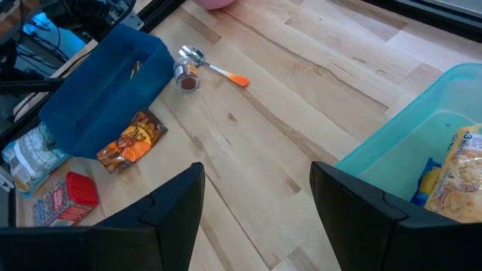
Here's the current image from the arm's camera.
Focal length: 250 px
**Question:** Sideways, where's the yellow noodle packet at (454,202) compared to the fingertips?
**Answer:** My estimate is 146 mm right.

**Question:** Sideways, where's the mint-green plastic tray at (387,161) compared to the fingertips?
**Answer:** My estimate is 152 mm right.

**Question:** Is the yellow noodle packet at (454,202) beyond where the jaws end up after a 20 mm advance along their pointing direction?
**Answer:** yes

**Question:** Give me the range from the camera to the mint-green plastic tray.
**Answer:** Its depth is about 269 mm.

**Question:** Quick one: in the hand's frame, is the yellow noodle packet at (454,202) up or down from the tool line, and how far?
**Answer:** Moving 53 mm down aligns it.

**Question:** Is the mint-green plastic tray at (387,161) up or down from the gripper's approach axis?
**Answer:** You'd move down.

